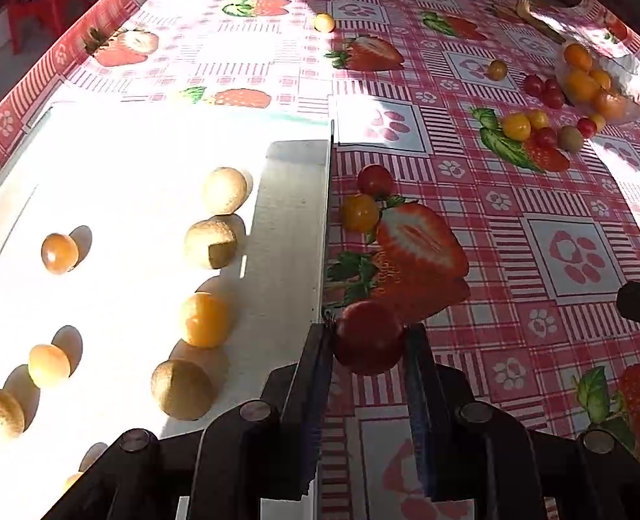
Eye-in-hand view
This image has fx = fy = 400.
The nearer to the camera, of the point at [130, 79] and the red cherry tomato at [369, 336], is the red cherry tomato at [369, 336].
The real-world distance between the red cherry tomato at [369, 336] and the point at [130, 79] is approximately 13 in.
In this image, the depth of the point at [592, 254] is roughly 9 in.
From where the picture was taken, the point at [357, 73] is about 13 in away.
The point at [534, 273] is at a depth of 9 in.
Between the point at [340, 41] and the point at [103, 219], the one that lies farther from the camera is the point at [340, 41].
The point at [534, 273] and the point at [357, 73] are 9 in apart.
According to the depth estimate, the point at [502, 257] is 9 in from the camera.
